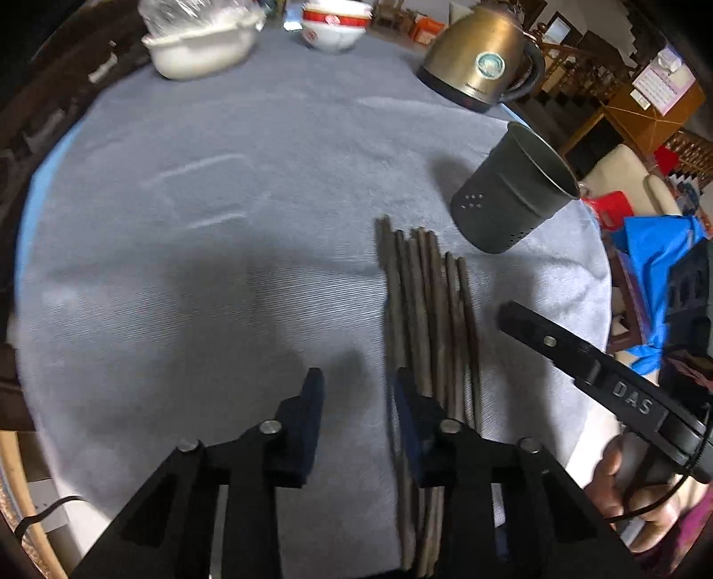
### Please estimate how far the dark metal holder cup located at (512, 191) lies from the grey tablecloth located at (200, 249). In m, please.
0.244 m

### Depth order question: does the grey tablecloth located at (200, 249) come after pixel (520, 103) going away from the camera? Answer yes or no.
no

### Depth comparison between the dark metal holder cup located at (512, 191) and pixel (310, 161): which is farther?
pixel (310, 161)

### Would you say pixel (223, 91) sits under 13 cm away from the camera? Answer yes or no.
no

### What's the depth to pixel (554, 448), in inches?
7.8 in

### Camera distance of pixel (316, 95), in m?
0.279 m

